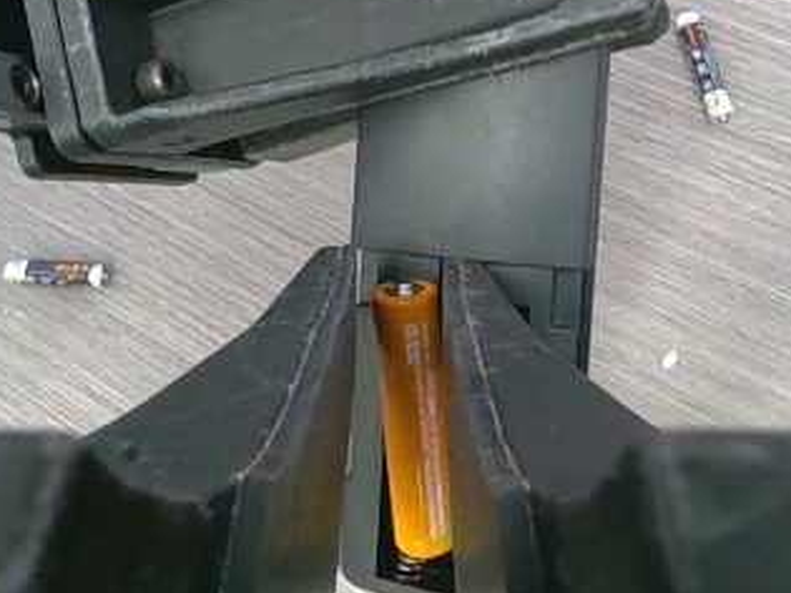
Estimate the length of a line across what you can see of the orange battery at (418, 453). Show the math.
Physical size ≈ 4.1 cm
Opposite edges: (404, 281), (427, 559)
Size in pixels = √((427 − 404)² + (559 − 281)²) = 279 px
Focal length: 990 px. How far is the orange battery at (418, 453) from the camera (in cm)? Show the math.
Distance from the camera = focal length × physical size ÷ size in pixels = 990 × 4.1 ÷ 279 = 14.5 cm
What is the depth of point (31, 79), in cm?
14.1
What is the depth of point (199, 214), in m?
0.39
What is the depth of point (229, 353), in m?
0.10
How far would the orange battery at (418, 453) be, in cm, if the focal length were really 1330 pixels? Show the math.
Distance from the camera = focal length × physical size ÷ size in pixels = 1330 × 4.1 ÷ 279 = 19.5 cm
